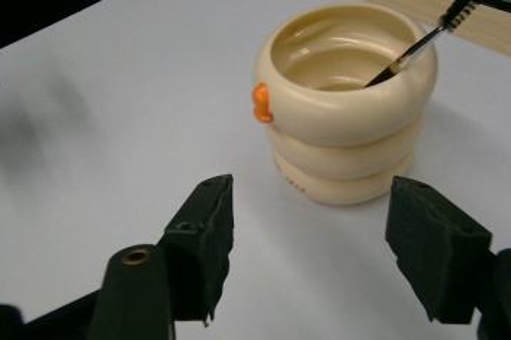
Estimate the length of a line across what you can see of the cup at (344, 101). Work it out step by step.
Physical size: about 10.0 cm
Edges: (255, 73), (421, 126)
Size in pixels = sqrt((421 - 255)^2 + (126 - 73)^2) = 174 px
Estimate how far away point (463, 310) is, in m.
0.07
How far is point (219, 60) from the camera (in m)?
0.34
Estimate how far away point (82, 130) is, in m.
0.33
